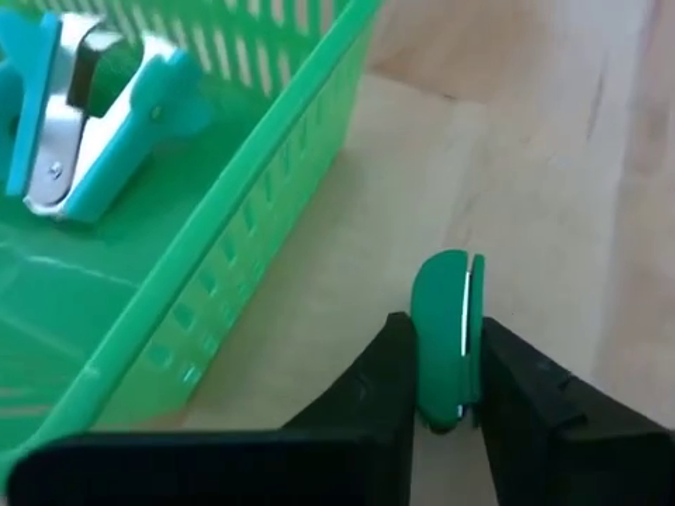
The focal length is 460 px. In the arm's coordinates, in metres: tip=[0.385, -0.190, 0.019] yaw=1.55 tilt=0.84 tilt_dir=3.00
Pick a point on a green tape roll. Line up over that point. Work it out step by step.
Green tape roll: at (442, 316)
Going straight down, the gripper lands at: (445, 336)
Error right in the picture ~ -0.003 m
Error up in the picture ~ 0.001 m
Picture right, in the arm's axes = (cos(yaw), sin(yaw)) = (cos(1.55), sin(1.55)) = (0.021, 1.000)
Picture up, in the arm's axes = (-sin(yaw), cos(yaw)) = (-1.000, 0.021)
Move = error right * picture right + error up * picture up = -0.003 * (0.021, 1.000) + 0.001 * (-1.000, 0.021) = (-0.001, -0.003) m
Target = tip + move = (0.385, -0.190) + (-0.001, -0.003) = (0.384, -0.193) m
Length of the move = sqrt((-0.001)**2 + (-0.003)**2) = 0.003 m
Lined up already (within 0.02 m)? 0.003 < 0.02, so yes
